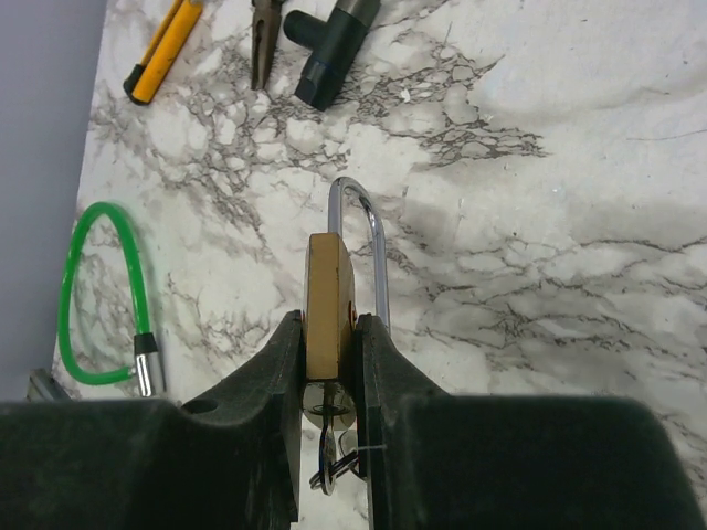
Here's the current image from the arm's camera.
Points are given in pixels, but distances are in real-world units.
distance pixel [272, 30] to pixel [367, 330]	11 in.
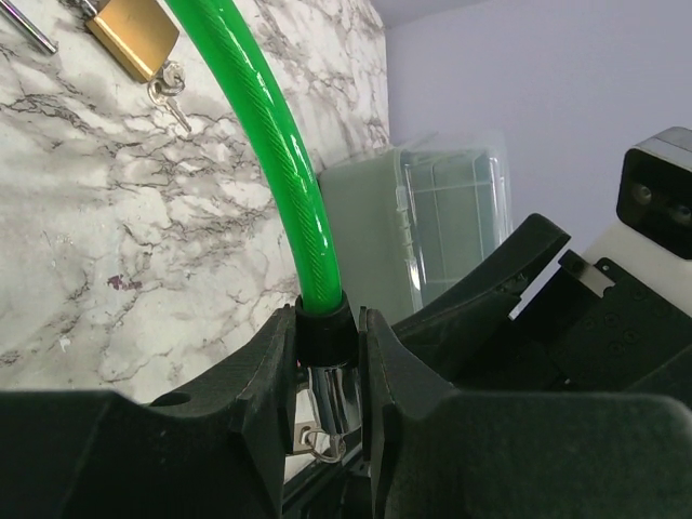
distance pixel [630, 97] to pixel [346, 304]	30 in.
